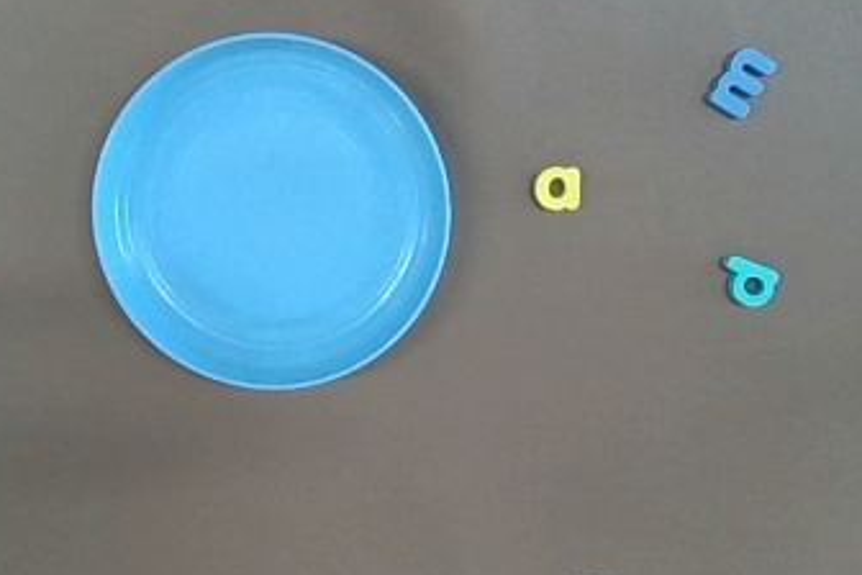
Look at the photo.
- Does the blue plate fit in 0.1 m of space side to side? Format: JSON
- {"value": false}
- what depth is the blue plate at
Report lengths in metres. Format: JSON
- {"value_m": 0.567}
